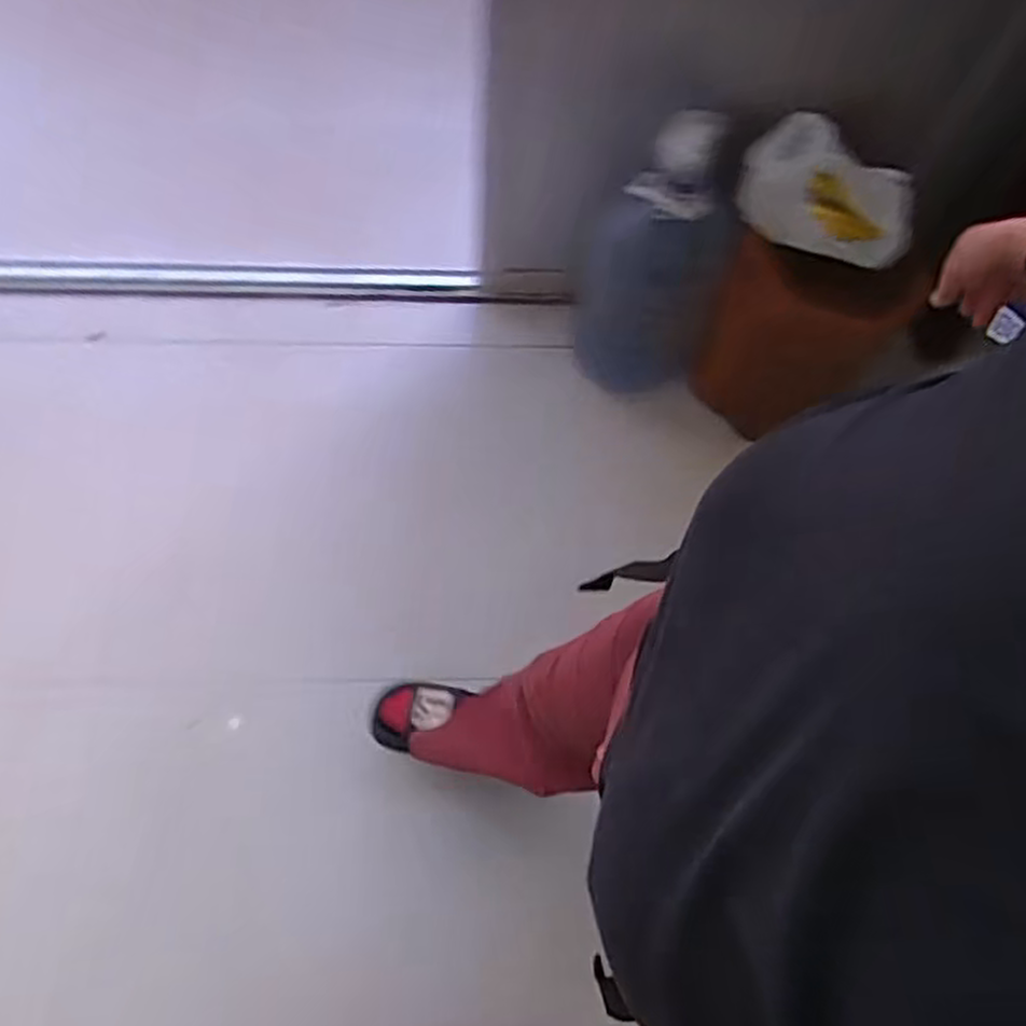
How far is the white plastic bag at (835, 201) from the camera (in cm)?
110.8
